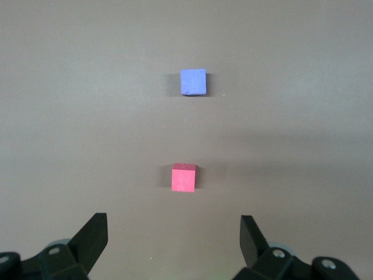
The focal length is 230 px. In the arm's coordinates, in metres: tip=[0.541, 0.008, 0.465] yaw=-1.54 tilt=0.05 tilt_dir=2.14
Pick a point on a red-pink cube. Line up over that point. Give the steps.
Red-pink cube: at (183, 177)
Where the gripper would land: (191, 146)
Error right in the picture ≈ -0.021 m
Error up in the picture ≈ -0.075 m
Picture right, in the arm's axes = (cos(yaw), sin(yaw)) = (cos(-1.54), sin(-1.54)) = (0.031, -1.000)
Picture up, in the arm's axes = (-sin(yaw), cos(yaw)) = (1.000, 0.031)
Move = error right × picture right + error up × picture up = -0.021 × (0.031, -1.000) + (-0.075) × (1.000, 0.031) = (-0.076, 0.019) m
New position = tip + move = (0.541, 0.008) + (-0.076, 0.019) = (0.465, 0.027) m
Length of the move = √((-0.076)² + 0.019²) = 0.078 m
Lined up to begin with (within 0.02 m)? 0.078 ≥ 0.02, so no
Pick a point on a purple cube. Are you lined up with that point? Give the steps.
Purple cube: at (193, 82)
Where the gripper would land: (191, 146)
Error right in the picture ≈ 0.008 m
Error up in the picture ≈ 0.165 m
Picture right, in the arm's axes = (cos(yaw), sin(yaw)) = (cos(-1.54), sin(-1.54)) = (0.031, -1.000)
Picture up, in the arm's axes = (-sin(yaw), cos(yaw)) = (1.000, 0.031)
Move = error right × picture right + error up × picture up = 0.008 × (0.031, -1.000) + 0.165 × (1.000, 0.031) = (0.165, -0.003) m
New position = tip + move = (0.541, 0.008) + (0.165, -0.003) = (0.706, 0.005) m
Length of the move = √(0.165² + (-0.003)²) = 0.165 m
Lined up (within 0.02 m)? 0.165 ≥ 0.02, so no
